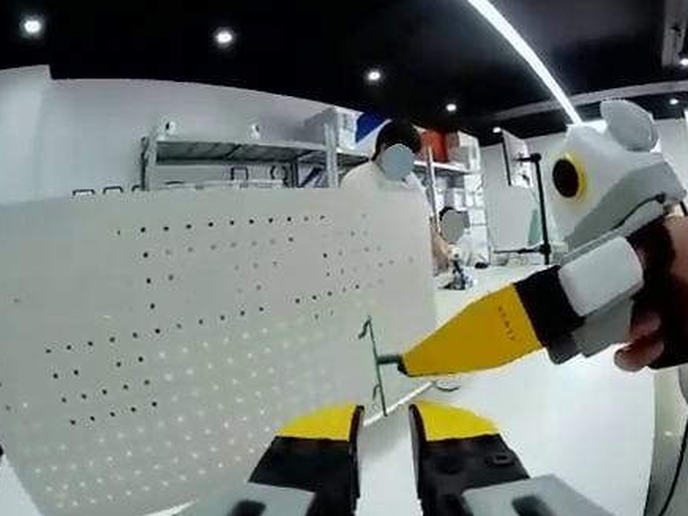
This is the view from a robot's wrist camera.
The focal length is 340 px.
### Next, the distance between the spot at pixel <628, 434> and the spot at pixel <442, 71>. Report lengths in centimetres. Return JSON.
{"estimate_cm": 422}

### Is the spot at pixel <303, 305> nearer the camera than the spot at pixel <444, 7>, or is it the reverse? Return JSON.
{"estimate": "spot at pixel <303, 305>"}

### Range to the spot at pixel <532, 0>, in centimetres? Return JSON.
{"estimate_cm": 197}

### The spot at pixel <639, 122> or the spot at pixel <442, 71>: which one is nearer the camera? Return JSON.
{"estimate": "spot at pixel <639, 122>"}

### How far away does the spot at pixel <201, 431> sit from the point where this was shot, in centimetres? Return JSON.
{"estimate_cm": 32}

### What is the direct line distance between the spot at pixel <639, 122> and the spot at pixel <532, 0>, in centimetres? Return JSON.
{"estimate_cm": 327}

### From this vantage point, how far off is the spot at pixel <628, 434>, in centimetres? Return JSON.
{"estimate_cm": 28}

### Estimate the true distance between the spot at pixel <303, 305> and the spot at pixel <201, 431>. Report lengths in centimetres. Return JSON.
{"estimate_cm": 21}

